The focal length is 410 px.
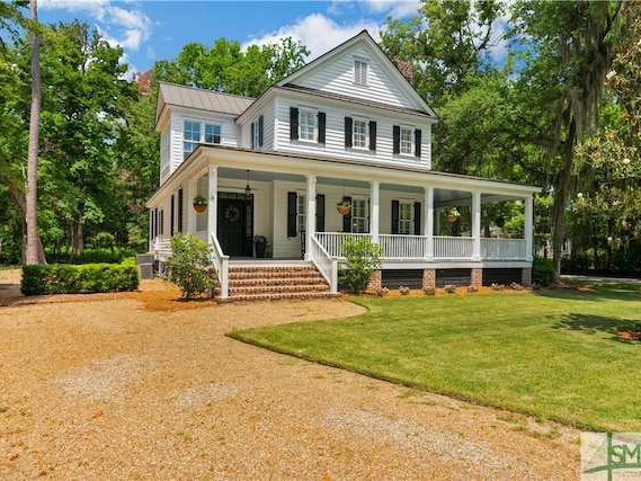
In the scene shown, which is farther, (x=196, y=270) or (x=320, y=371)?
(x=196, y=270)

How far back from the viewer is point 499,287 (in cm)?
1540

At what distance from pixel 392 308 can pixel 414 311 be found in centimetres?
67

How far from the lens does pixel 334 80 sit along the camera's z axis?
16.5m

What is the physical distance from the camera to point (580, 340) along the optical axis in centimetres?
687

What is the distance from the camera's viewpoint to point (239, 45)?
35.3 meters

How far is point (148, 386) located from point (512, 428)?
3807mm

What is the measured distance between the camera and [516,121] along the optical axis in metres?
20.1

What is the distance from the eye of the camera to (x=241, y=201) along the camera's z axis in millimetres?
15672

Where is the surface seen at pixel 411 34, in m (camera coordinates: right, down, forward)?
(6.88, -15.50, 30.34)

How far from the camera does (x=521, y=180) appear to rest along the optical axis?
84.8 ft

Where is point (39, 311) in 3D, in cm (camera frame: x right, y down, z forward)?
(-650, 165, 970)

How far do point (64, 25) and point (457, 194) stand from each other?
31.1 metres

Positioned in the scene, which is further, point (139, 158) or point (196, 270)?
point (139, 158)

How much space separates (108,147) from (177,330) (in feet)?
78.9

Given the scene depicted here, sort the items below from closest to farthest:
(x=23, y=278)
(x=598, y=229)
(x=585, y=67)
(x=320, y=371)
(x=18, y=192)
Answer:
(x=320, y=371)
(x=23, y=278)
(x=585, y=67)
(x=18, y=192)
(x=598, y=229)

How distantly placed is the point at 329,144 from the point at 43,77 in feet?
56.3

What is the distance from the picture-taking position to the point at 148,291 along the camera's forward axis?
13132 millimetres

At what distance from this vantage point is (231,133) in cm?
1867

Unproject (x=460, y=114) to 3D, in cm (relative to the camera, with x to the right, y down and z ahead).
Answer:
(729, -658, 2094)

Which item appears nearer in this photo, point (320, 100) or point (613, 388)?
point (613, 388)

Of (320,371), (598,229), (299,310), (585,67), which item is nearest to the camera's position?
(320,371)

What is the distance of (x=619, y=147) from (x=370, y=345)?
5681 millimetres
